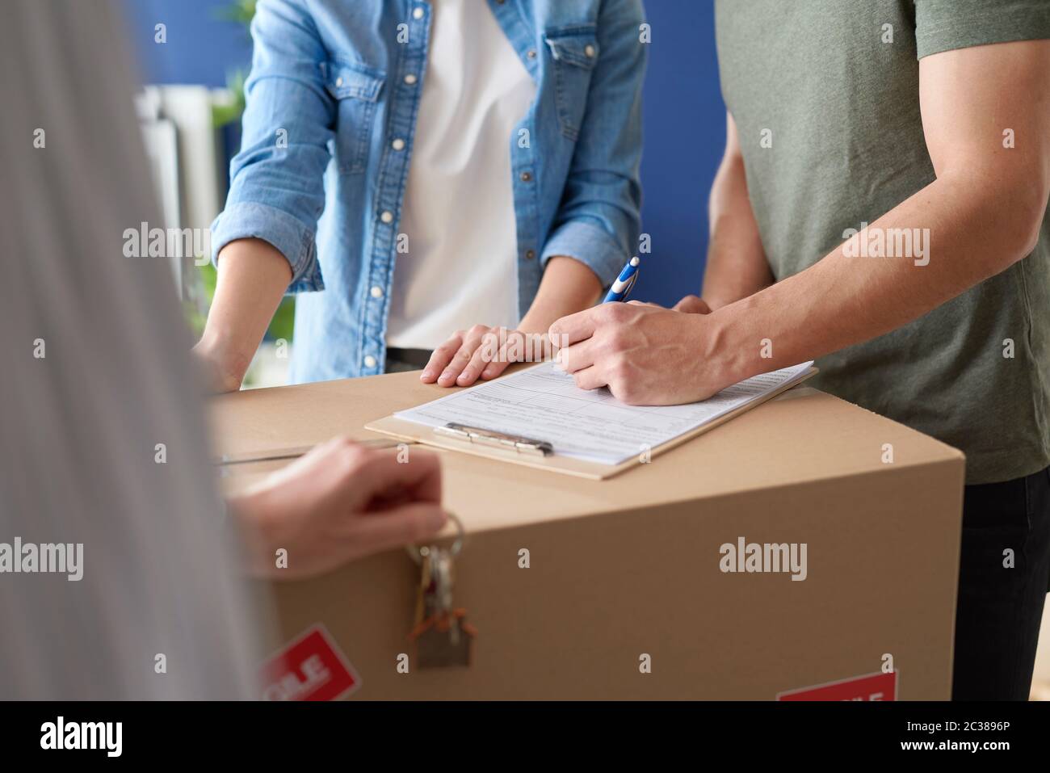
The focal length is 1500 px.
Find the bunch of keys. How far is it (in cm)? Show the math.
Location: (439, 609)
Edge pixels: (442, 666), (450, 514)
Span in the image = √((450 - 442)² + (666 - 514)²) = 152 px
Real span ≈ 9.0 cm
Distance from the camera = focal length × real span / span in the image = 1500 × 9.0 / 152 = 88.8 cm
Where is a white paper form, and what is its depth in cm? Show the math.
Location: (586, 413)
Edge pixels: (397, 416), (809, 366)
Span in the image = √((809 - 397)² + (416 - 366)²) = 415 px
Real span ≈ 31.1 cm
Distance from the camera = focal length × real span / span in the image = 1500 × 31.1 / 415 = 112.4 cm
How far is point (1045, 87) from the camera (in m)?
1.144
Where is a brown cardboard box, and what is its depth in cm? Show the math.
Location: (654, 556)
Edge pixels: (229, 483), (954, 567)
Span in the image = √((954 - 229)² + (567 - 483)²) = 730 px
Real span ≈ 46.3 cm
Distance from the camera = focal length × real span / span in the image = 1500 × 46.3 / 730 = 95.1 cm
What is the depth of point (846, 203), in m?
1.319
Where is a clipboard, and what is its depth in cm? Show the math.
Location: (538, 445)
Edge pixels: (364, 426), (815, 373)
Span in the image = √((815 - 364)² + (426 - 373)²) = 454 px
Real span ≈ 31.4 cm
Distance from the camera = focal length × real span / span in the image = 1500 × 31.4 / 454 = 103.7 cm
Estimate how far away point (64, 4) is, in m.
0.659
